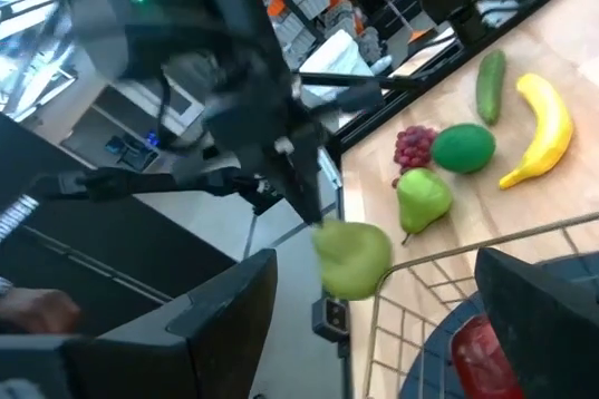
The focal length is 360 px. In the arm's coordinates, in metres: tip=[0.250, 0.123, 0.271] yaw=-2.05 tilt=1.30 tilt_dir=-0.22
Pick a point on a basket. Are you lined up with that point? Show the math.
Basket: pixel (426, 298)
Going straight down, the gripper lands: below the image
Error right in the image ≈ -0.132 m
Error up in the image ≈ 0.179 m
Image right, in the arm's axes = (cos(yaw), sin(yaw)) = (cos(-2.05), sin(-2.05)) = (-0.461, -0.887)
Image up, in the arm's axes = (-sin(yaw), cos(yaw)) = (0.887, -0.461)
Move = error right × image right + error up × image up = -0.132 × (-0.461, -0.887) + 0.179 × (0.887, -0.461) = (0.220, 0.035) m
Goal = tip + move = (0.250, 0.123) + (0.220, 0.035) = (0.470, 0.158) m
Length of the move = √(0.220² + 0.035²) = 0.223 m
Lined up (within 0.02 m)? 0.223 ≥ 0.02, so no
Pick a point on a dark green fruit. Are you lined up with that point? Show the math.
Dark green fruit: pixel (464, 144)
Going straight down, the gripper lands: below the image
Error right in the image ≈ -0.009 m
Error up in the image ≈ 0.336 m
Image right, in the arm's axes = (cos(yaw), sin(yaw)) = (cos(-2.05), sin(-2.05)) = (-0.461, -0.887)
Image up, in the arm's axes = (-sin(yaw), cos(yaw)) = (0.887, -0.461)
Move = error right × image right + error up × image up = -0.009 × (-0.461, -0.887) + 0.336 × (0.887, -0.461) = (0.302, -0.147) m
Goal = tip + move = (0.250, 0.123) + (0.302, -0.147) = (0.552, -0.024) m
Length of the move = √(0.302² + (-0.147)²) = 0.336 m
Lined up (within 0.02 m)? 0.336 ≥ 0.02, so no
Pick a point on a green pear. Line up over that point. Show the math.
Green pear: pixel (353, 244)
Going straight down, the gripper lands: below the image
Error right in the image ≈ -0.111 m
Error up in the image ≈ 0.149 m
Image right, in the arm's axes = (cos(yaw), sin(yaw)) = (cos(-2.05), sin(-2.05)) = (-0.461, -0.887)
Image up, in the arm's axes = (-sin(yaw), cos(yaw)) = (0.887, -0.461)
Move = error right × image right + error up × image up = -0.111 × (-0.461, -0.887) + 0.149 × (0.887, -0.461) = (0.183, 0.030) m
Goal = tip + move = (0.250, 0.123) + (0.183, 0.030) = (0.433, 0.153) m
Length of the move = √(0.183² + 0.030²) = 0.185 m
Lined up already (within 0.02 m)? 0.185 ≥ 0.02, so no
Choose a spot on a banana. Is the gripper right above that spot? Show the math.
Banana: pixel (541, 157)
Going straight down, the gripper lands: below the image
Error right in the image ≈ 0.057 m
Error up in the image ≈ 0.274 m
Image right, in the arm's axes = (cos(yaw), sin(yaw)) = (cos(-2.05), sin(-2.05)) = (-0.461, -0.887)
Image up, in the arm's axes = (-sin(yaw), cos(yaw)) = (0.887, -0.461)
Move = error right × image right + error up × image up = 0.057 × (-0.461, -0.887) + 0.274 × (0.887, -0.461) = (0.217, -0.177) m
Goal = tip + move = (0.250, 0.123) + (0.217, -0.177) = (0.467, -0.054) m
Length of the move = √(0.217² + (-0.177)²) = 0.280 m
Lined up (within 0.02 m)? 0.280 ≥ 0.02, so no
